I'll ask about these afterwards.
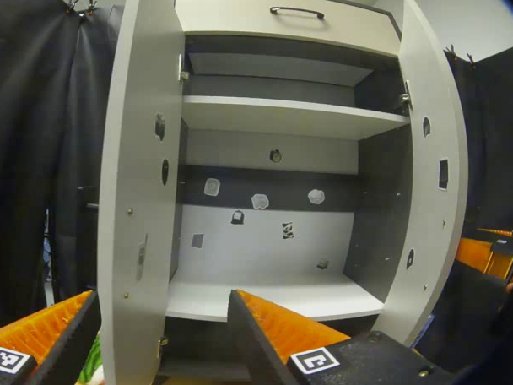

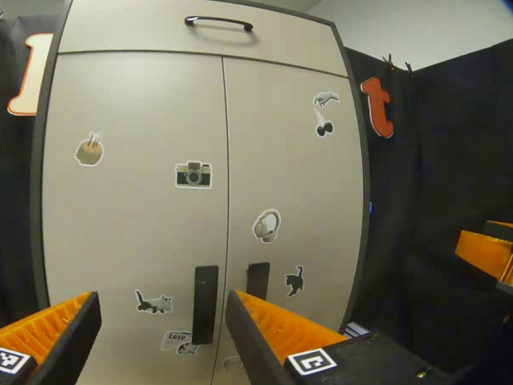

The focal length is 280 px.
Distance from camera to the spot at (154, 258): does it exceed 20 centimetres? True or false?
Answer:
True
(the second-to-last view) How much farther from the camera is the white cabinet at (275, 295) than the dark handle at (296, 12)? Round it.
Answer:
~16 centimetres
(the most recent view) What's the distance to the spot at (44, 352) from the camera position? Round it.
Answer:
~6 centimetres
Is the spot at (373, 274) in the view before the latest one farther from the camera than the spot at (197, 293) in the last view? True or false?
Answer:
True
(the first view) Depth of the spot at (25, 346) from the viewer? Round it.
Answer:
~6 centimetres
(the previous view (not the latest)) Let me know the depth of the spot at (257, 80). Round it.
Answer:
~72 centimetres
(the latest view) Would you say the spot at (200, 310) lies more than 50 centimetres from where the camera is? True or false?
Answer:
False
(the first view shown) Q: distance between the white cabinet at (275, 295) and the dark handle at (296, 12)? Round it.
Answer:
~68 centimetres
